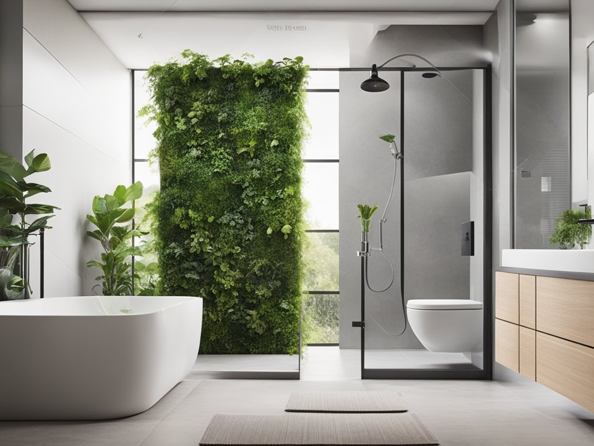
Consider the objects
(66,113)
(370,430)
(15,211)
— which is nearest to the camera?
(370,430)

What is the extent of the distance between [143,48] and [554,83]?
139 inches

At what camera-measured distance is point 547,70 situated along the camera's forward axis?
3635 millimetres

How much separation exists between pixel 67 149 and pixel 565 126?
363 centimetres

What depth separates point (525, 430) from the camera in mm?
2823

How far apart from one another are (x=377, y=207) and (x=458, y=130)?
33.4 inches

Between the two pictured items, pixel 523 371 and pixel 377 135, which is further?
pixel 377 135

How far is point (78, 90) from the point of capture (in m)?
4.76

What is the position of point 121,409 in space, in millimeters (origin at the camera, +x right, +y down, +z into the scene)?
(-940, 1001, 3116)

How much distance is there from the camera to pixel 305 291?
5141 mm

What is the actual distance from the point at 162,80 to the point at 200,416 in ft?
10.4

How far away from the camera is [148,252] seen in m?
5.10

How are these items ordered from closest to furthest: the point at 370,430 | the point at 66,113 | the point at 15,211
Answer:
the point at 370,430 → the point at 15,211 → the point at 66,113

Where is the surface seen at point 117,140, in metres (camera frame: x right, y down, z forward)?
(-1.73, -0.79, 5.61)

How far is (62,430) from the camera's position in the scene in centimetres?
294

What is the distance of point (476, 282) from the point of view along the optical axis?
13.8 ft

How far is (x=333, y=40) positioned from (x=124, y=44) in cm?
188

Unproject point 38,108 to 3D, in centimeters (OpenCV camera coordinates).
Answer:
(-181, -80, 412)

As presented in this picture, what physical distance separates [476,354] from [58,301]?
3.01 m

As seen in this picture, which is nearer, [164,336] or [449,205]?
[164,336]

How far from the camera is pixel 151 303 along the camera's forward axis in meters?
4.39

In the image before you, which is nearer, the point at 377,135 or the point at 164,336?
the point at 164,336

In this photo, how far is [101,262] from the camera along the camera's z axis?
5.21 metres
